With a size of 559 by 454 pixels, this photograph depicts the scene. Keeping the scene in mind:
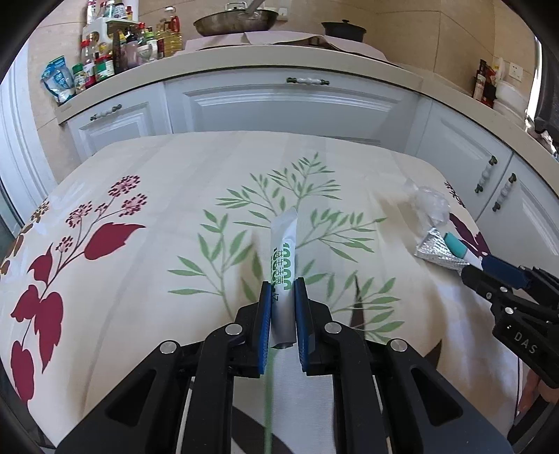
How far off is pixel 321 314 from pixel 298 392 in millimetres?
60

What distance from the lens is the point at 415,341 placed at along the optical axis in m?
0.12

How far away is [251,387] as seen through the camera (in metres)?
0.10

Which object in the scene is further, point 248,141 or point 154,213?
point 248,141

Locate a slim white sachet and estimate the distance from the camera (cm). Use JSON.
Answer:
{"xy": [283, 275], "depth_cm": 12.1}

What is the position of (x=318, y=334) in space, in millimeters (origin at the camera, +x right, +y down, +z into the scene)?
(14, 39, 76)

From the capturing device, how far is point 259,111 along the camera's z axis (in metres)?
0.53

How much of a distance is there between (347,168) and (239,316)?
0.815ft

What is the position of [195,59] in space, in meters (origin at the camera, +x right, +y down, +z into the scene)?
(-0.217, -0.435, 0.368)

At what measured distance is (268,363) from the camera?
0.373 feet

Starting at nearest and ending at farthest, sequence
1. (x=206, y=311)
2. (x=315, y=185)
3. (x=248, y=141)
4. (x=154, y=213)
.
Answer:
(x=206, y=311) → (x=154, y=213) → (x=315, y=185) → (x=248, y=141)

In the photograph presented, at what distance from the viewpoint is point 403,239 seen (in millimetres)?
189

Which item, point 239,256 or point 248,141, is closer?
point 239,256

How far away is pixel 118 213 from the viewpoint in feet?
0.65

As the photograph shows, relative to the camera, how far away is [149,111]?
17.21 inches

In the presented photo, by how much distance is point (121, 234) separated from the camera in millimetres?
177

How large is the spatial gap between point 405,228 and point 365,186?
0.08 meters

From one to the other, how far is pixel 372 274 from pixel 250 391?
0.12 metres
